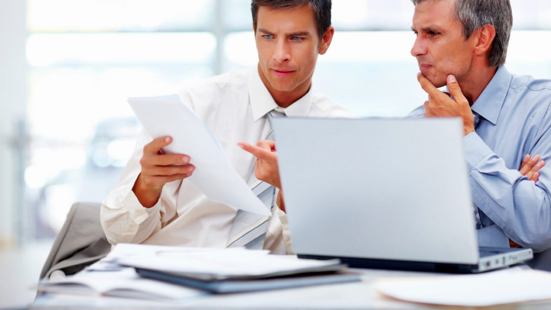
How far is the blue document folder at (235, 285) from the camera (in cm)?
235.0
